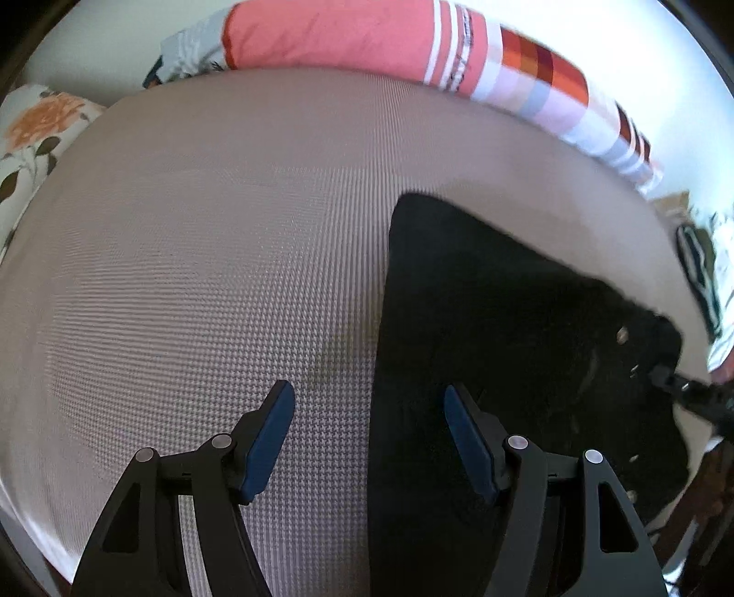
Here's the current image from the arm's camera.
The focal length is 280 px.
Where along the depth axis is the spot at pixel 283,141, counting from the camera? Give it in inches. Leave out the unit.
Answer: 8.1
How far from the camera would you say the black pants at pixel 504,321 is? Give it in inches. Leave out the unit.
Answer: 5.0
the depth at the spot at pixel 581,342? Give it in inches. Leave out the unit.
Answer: 5.0
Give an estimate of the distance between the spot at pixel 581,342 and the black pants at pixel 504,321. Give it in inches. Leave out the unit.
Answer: 2.2
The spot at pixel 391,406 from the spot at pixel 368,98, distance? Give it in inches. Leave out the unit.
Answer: 12.8
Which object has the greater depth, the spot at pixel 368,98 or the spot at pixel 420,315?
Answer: spot at pixel 368,98
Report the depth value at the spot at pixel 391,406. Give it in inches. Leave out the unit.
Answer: 4.4
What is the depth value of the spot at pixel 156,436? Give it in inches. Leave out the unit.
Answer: 4.2
